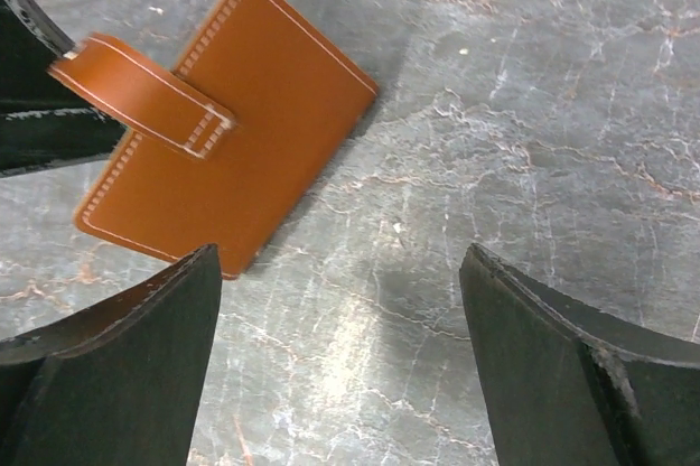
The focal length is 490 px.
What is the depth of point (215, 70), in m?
0.159
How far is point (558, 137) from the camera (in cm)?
17.5
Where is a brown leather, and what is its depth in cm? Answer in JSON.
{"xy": [263, 93], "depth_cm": 17.1}
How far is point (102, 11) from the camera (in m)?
0.291
